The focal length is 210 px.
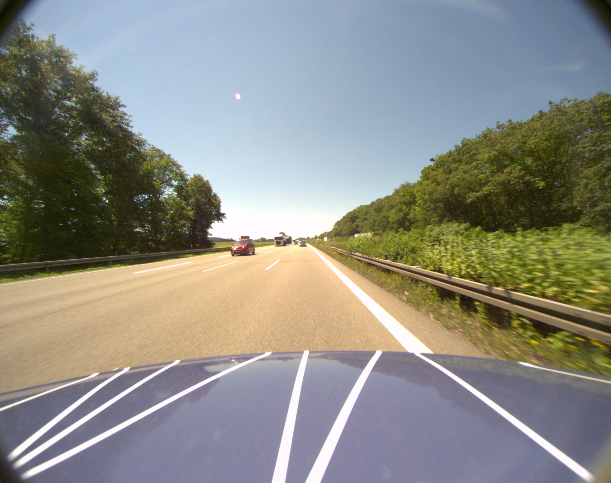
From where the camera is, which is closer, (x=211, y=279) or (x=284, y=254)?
(x=211, y=279)

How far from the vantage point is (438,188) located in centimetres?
4511

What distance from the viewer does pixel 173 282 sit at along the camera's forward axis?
9.48m

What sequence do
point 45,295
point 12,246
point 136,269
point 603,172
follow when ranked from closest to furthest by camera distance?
point 45,295 < point 136,269 < point 12,246 < point 603,172

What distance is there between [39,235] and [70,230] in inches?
81.8

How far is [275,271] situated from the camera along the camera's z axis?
11629 mm

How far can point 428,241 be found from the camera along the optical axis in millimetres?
43784

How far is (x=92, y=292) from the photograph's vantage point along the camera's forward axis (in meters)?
7.86

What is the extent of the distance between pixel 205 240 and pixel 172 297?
1645 inches

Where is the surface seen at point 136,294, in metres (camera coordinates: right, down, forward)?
(-5.82, 1.73, 7.36)

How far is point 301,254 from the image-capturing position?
2404cm

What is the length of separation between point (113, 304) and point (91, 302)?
2.83 ft

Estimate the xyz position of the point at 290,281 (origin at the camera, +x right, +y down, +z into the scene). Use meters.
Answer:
(-0.65, 1.53, 8.73)

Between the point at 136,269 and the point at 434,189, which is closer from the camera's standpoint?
the point at 136,269

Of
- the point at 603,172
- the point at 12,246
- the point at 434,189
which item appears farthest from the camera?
the point at 434,189

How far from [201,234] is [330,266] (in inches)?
1465

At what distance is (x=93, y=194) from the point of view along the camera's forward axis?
19.6 m

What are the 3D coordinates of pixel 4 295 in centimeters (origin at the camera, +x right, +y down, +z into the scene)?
(-1111, 188, 788)

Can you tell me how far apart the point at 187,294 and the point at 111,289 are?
3.80m

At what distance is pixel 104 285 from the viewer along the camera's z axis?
9.16m

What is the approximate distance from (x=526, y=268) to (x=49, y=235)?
2827 centimetres

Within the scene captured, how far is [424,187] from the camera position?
50.8m
